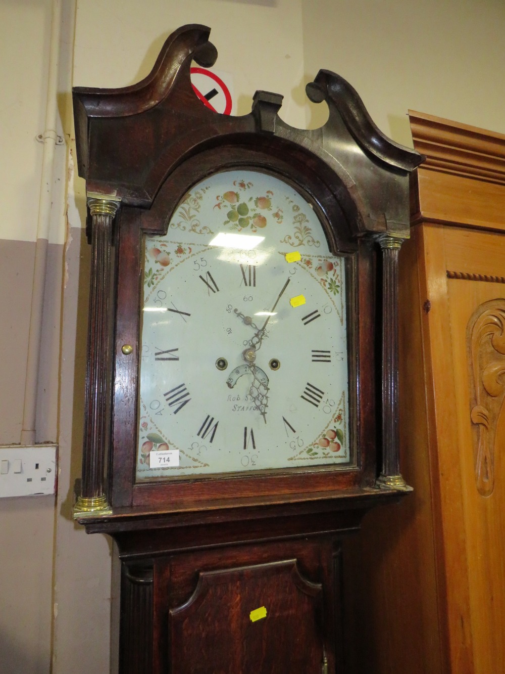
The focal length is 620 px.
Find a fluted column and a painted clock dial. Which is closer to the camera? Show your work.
Fluted column: pixel (96, 362), depth ≈ 88.2 cm
Painted clock dial: pixel (242, 335), depth ≈ 99.2 cm
Comparison: 88.2 < 99.2
Answer: fluted column
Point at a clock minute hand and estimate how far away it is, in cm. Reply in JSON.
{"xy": [262, 329], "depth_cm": 100.6}
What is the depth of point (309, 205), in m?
1.067
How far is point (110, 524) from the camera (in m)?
0.850
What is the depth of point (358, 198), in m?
1.022
